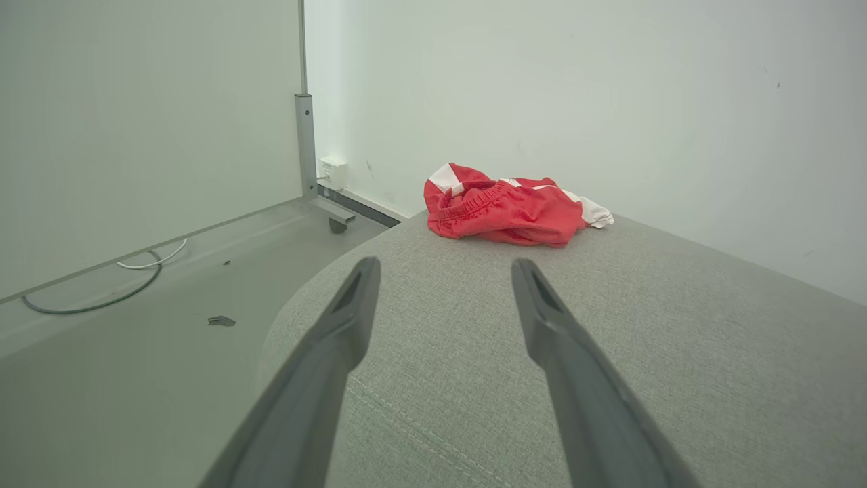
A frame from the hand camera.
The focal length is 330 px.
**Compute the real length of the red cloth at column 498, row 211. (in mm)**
around 204 mm

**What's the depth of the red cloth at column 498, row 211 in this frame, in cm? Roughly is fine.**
around 35 cm

